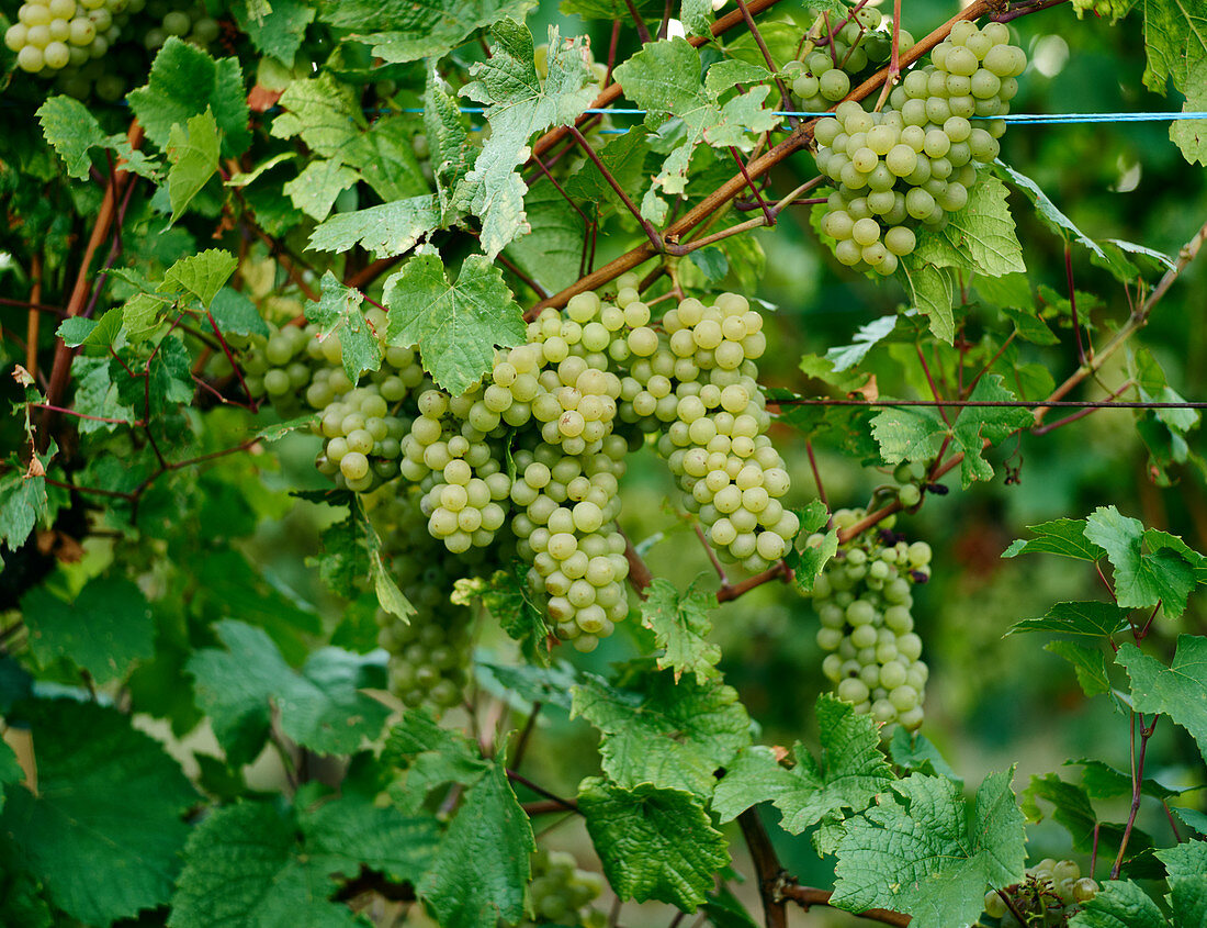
1. Length of the straight line joining the shaded grape bunch at x=917, y=147 and the grape leaf at x=517, y=122 (metres)?
Looks like 0.192 m.
2. Depth to the grape leaf at x=517, y=122, please. [metres]
Close to 0.674 m.
3. In this picture, how far from the camera is the shaded grape bunch at x=917, y=147 (metres)?
Roughly 0.637 m from the viewpoint.
